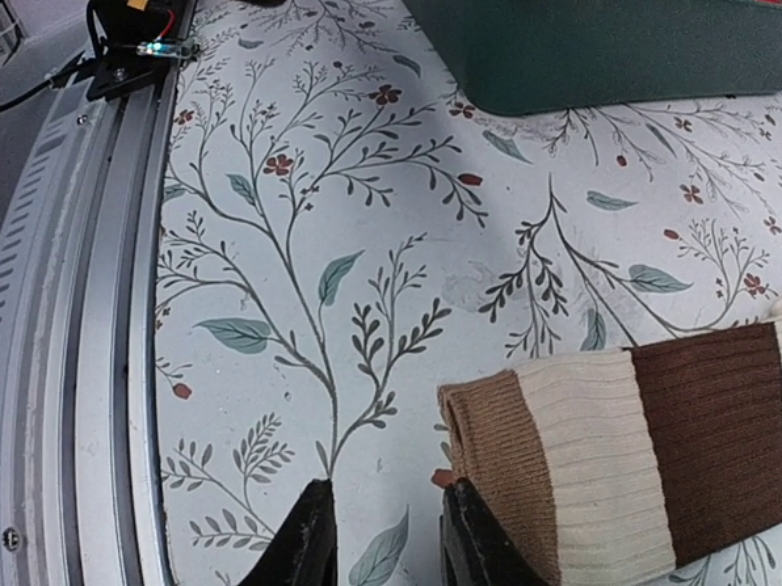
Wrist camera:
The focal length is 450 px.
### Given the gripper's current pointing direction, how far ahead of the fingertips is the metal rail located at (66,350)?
about 0.075 metres

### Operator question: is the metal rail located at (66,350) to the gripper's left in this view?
yes

